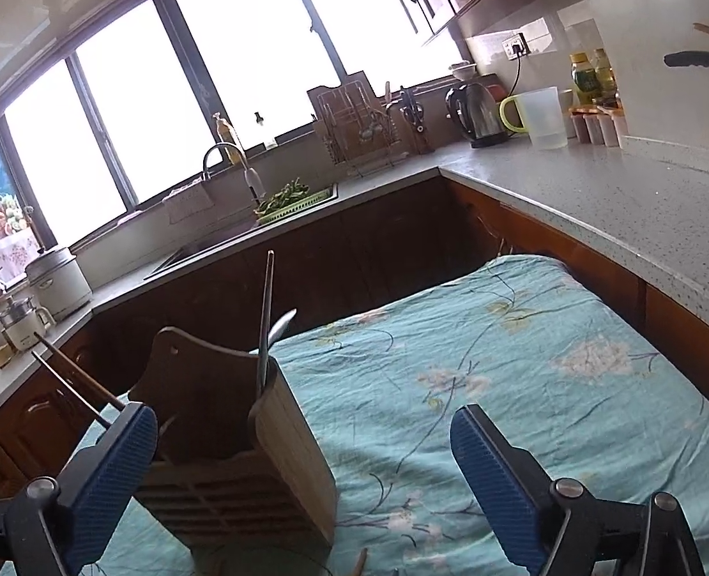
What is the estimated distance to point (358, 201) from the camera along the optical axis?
113.3cm

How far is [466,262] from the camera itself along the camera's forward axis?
117.7 cm

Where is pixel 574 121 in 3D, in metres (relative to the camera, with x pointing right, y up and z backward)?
(0.547, 0.399, -0.784)

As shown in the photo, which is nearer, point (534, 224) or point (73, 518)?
point (73, 518)

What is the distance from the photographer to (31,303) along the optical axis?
1.10 meters

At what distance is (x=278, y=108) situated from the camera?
5.251ft

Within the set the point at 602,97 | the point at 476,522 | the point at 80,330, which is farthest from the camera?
the point at 80,330

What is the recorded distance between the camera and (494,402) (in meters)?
0.31

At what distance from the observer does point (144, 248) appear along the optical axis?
1.64m

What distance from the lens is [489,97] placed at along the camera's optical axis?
1.11 meters

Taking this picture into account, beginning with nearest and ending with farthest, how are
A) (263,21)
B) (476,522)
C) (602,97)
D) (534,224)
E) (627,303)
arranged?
(476,522) < (627,303) < (534,224) < (602,97) < (263,21)

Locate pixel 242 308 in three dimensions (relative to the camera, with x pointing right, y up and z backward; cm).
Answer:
(-36.0, -6.5, -122.9)

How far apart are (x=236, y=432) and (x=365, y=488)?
0.12 m

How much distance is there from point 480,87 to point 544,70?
26.6 centimetres

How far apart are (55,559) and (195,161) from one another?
6.037 feet

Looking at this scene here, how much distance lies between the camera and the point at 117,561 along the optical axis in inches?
9.65

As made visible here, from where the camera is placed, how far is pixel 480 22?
1.16 m

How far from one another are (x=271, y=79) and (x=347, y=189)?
0.76 metres

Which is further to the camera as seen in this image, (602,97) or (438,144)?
(438,144)

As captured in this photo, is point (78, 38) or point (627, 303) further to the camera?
point (78, 38)

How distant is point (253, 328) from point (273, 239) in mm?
308

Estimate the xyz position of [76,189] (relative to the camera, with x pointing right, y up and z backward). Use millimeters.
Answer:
(-1422, 527, -1619)

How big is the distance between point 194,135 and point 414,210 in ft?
3.63
